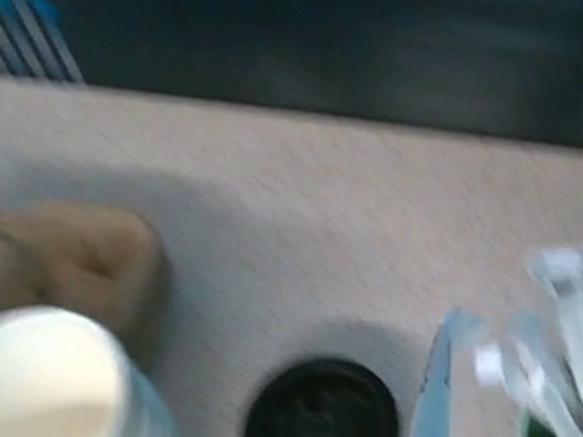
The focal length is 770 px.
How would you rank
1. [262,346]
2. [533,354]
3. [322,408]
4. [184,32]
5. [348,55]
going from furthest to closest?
1. [184,32]
2. [348,55]
3. [262,346]
4. [322,408]
5. [533,354]

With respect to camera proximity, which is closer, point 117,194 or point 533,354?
point 533,354

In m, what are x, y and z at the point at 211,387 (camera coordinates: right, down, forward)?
(-0.052, 0.112, 0.515)

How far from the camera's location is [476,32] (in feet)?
1.720

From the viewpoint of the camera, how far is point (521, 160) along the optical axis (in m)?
0.585

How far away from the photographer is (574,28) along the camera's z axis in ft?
1.623

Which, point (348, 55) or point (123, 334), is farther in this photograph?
point (348, 55)

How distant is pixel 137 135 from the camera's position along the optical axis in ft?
2.172

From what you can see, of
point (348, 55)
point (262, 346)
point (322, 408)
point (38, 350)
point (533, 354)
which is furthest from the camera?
point (348, 55)

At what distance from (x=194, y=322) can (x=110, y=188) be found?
14.9 centimetres

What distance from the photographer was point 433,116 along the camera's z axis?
600mm

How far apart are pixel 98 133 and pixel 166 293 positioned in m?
0.223

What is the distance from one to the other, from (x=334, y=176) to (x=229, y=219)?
0.287 feet

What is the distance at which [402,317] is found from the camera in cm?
52.2

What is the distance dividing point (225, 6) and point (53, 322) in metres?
0.311

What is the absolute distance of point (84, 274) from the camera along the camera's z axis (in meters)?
0.521

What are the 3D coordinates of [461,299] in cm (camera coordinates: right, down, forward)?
(11.8, 5.6, 52.2)

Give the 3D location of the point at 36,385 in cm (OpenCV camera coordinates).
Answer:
(-11.6, 7.7, 36.8)

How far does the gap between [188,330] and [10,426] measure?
193 millimetres

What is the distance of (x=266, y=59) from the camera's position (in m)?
0.610

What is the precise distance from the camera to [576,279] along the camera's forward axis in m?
0.276

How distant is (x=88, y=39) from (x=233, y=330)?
0.279 meters
